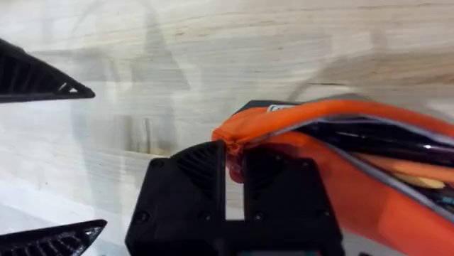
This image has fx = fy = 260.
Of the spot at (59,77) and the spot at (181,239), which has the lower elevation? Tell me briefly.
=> The spot at (59,77) is lower.
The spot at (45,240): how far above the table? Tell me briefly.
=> Its height is 15.2cm.
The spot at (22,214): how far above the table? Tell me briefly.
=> It's 0.0cm up.
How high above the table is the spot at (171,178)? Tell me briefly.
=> It's 17.2cm up.
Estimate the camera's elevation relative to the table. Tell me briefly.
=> The camera is at 25.8cm.
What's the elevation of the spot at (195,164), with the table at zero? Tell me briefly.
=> It's 15.7cm up.
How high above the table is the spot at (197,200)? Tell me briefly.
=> It's 17.9cm up.
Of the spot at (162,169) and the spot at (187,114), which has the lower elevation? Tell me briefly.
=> It's the spot at (187,114).
